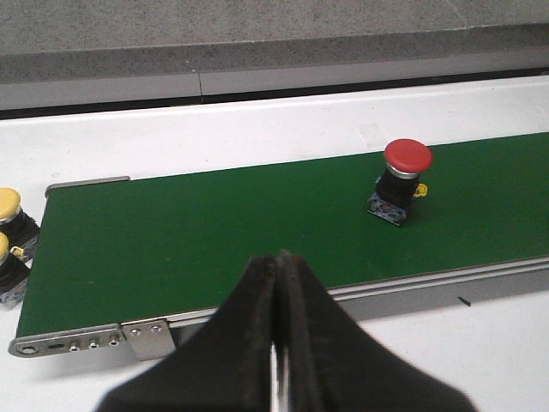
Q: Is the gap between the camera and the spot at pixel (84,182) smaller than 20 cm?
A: No.
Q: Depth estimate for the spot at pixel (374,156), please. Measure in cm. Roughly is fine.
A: It's roughly 45 cm from the lens.
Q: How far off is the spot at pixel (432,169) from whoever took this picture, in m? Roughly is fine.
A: The depth is 0.44 m.
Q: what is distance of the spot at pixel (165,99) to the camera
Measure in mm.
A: Somewhere near 603 mm.
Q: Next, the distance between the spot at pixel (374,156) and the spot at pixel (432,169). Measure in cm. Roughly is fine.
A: My estimate is 6 cm.
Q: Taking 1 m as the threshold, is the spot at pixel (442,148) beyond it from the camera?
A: No.
